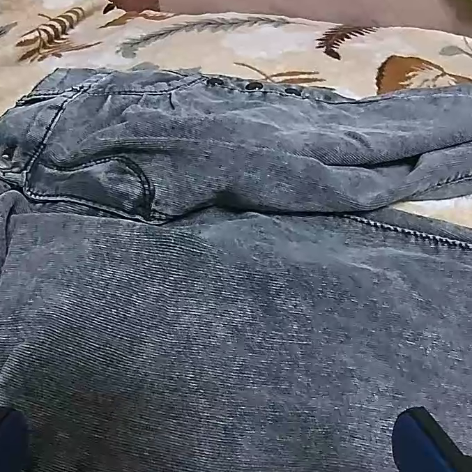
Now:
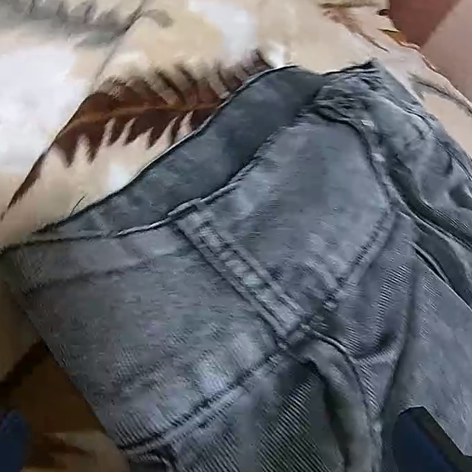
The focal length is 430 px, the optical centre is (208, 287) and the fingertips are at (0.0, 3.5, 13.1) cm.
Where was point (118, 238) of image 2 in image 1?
out of view
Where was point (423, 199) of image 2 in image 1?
[61, 155]
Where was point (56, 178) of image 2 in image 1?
out of view
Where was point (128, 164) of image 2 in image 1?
out of view
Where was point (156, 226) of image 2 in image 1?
out of view
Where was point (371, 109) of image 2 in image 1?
out of view
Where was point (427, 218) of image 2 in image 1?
[67, 167]
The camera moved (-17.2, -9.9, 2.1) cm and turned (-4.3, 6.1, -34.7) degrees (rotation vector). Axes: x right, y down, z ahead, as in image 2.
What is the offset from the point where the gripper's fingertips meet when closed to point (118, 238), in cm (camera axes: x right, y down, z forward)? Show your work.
Same point in image 1: out of view, so can't triangulate
Estimated depth ≈ 14.4 cm
Right of the camera = (x - centre x) · depth / focal length = (118 - 208) · 14.4 / 430 = -3.0 cm
Down from the camera = (y - centre y) · depth / focal length = (238 - 287) · 14.4 / 430 = -1.6 cm
Offset = (right, down, depth) - fingertips = (-3.0, -1.6, 14.4) - (0.0, 3.5, 13.1) = (-3.0, -5.1, 1.3) cm
Between the fingers? no
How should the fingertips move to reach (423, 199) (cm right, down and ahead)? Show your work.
Same point in image 1: (61, 155)
Lens distortion: too large to triangulate
Estimated depth ≈ 22.1 cm
Right of the camera ≈ 12.3 cm
Down from the camera ≈ -5.1 cm
Offset = (right, down, depth) - fingertips = (12.3, -5.1, 22.1) - (0.0, 3.5, 13.1) = (12.3, -8.6, 9.0) cm
Between the fingers? no
